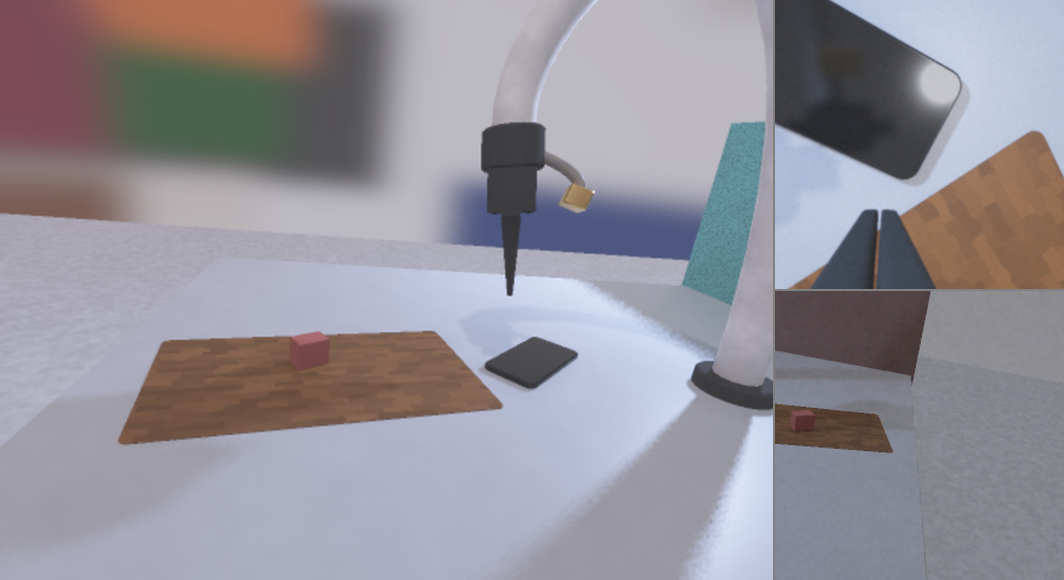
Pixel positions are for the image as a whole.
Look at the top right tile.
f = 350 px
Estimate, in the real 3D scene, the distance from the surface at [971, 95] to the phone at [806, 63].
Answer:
9.7 centimetres
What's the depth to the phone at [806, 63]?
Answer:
18.7 centimetres
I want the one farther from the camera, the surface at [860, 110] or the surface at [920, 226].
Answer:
The surface at [920, 226]
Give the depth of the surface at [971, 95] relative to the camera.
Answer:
21.9 centimetres
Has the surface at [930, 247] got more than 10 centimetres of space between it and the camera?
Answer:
Yes
